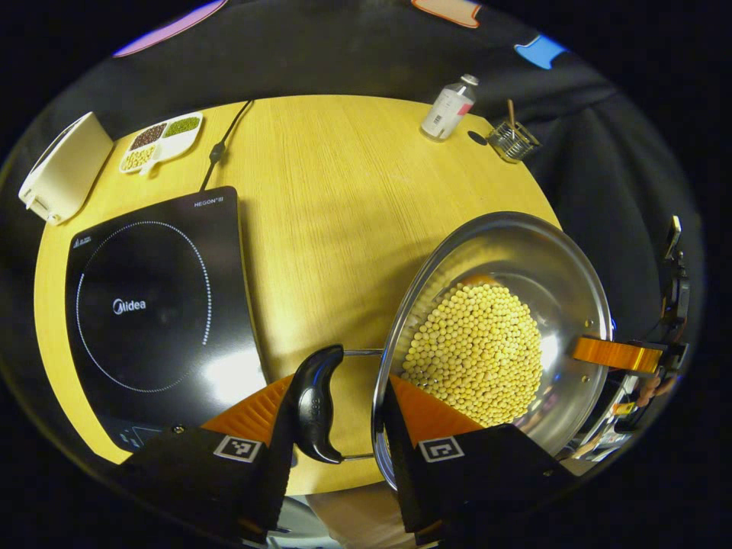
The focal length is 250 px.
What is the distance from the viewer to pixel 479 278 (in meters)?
0.20

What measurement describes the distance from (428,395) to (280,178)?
0.763 ft

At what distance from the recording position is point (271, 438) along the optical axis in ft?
0.22

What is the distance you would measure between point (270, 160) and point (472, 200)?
236mm

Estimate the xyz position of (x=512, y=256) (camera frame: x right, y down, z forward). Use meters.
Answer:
(0.132, -0.019, 0.189)

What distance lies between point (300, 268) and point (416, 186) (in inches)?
6.42

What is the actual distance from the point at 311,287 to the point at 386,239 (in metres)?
0.09

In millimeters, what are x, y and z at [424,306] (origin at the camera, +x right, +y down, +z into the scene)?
(45, 28, 182)

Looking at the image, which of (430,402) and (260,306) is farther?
(260,306)

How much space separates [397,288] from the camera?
8.23 inches

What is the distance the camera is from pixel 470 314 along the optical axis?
0.635 feet

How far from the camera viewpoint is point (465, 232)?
0.14 metres

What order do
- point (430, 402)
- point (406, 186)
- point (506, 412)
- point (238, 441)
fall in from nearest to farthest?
point (238, 441) < point (430, 402) < point (506, 412) < point (406, 186)

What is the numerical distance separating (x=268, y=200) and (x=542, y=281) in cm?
28.0

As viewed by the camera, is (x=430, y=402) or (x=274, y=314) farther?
(x=274, y=314)

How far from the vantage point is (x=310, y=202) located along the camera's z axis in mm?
209

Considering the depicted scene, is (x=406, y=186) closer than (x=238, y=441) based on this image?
No

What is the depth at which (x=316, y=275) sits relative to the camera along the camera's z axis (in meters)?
0.19

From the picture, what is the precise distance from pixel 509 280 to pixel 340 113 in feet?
1.00

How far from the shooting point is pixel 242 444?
0.06 m

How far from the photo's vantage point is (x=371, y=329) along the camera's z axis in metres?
0.19

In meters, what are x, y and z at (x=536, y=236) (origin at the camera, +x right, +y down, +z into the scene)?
(0.147, -0.037, 0.169)

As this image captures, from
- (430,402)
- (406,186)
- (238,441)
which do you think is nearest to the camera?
(238,441)
